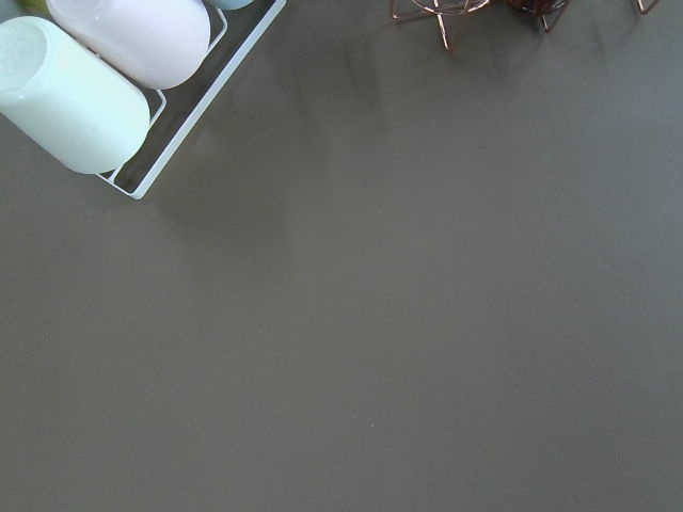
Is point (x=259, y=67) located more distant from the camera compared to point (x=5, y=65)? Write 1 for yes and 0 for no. 1
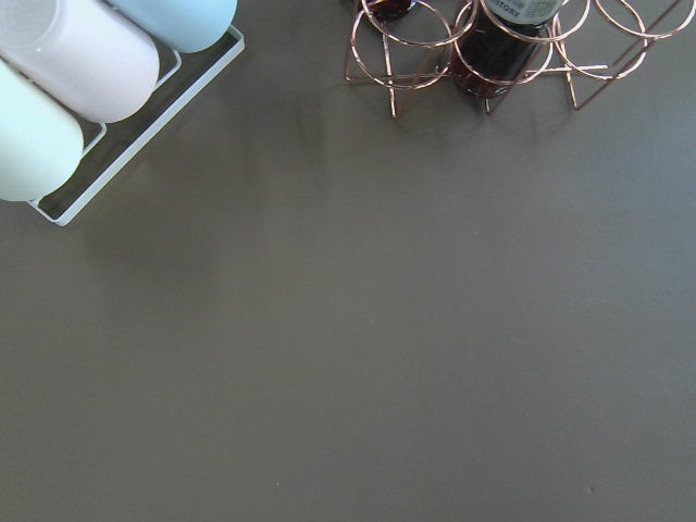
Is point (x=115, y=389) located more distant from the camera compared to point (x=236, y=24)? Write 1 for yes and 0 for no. 0
